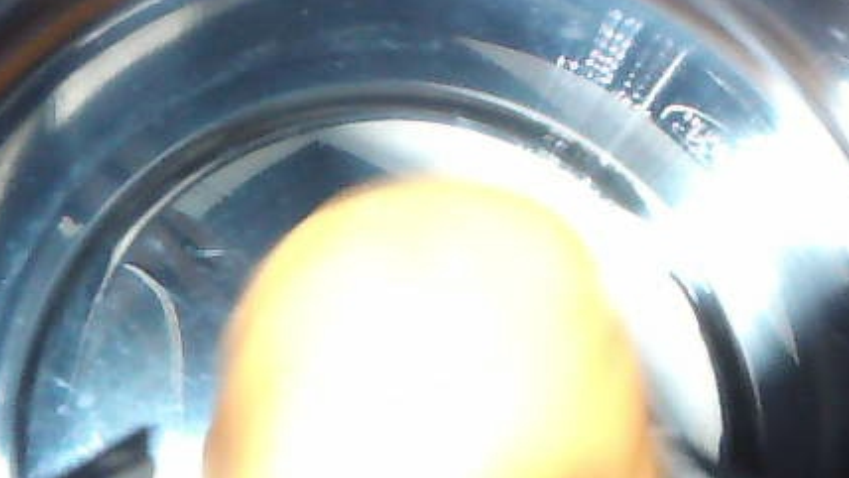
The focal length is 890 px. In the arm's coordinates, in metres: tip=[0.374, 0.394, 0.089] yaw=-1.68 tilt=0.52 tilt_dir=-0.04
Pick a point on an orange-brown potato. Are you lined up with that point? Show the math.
Orange-brown potato: pixel (427, 437)
Going straight down, the gripper lands at: (401, 447)
Error right in the picture ≈ 0.004 m
Error up in the picture ≈ 0.002 m
Picture right, in the arm's axes = (cos(yaw), sin(yaw)) = (cos(-1.68), sin(-1.68)) = (-0.109, -0.994)
Picture up, in the arm's axes = (-sin(yaw), cos(yaw)) = (0.994, -0.109)
Move = error right * picture right + error up * picture up = 0.004 * (-0.109, -0.994) + 0.002 * (0.994, -0.109) = (0.002, -0.004) m
New position = tip + move = (0.374, 0.394) + (0.002, -0.004) = (0.376, 0.390) m
Length of the move = sqrt(0.002^2 + (-0.004)^2) = 0.004 m
Lined up (within 0.02 m)? 0.004 < 0.02, so yes
